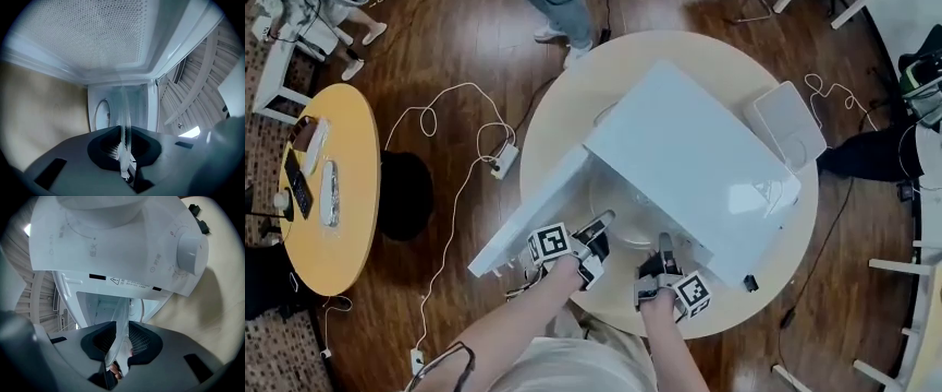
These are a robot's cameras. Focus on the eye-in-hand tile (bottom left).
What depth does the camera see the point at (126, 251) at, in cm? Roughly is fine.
Depth: 4 cm.

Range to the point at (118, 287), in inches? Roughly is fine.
Maybe 3 in.

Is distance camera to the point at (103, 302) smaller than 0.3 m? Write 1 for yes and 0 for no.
0

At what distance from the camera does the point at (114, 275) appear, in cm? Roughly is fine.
I'd say 7 cm.

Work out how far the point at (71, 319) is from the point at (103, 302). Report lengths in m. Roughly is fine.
Close to 3.93 m.

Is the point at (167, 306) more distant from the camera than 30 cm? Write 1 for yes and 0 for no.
0

